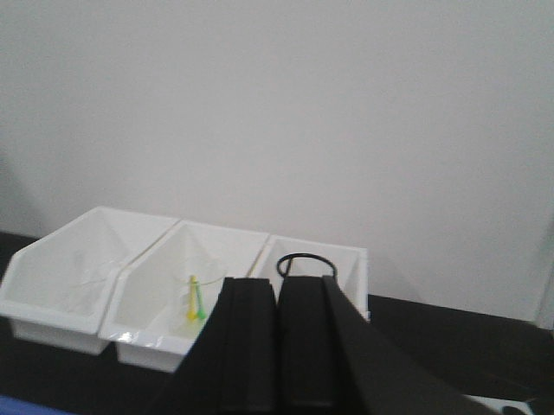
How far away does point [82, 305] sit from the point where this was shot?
~64.8 cm.
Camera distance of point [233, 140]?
~72.4 cm.
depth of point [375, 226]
~71.7 cm.
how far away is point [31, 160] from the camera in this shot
~82.6 cm.
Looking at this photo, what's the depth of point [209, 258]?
~71.8 cm.
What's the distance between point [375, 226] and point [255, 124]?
~26.3 cm.
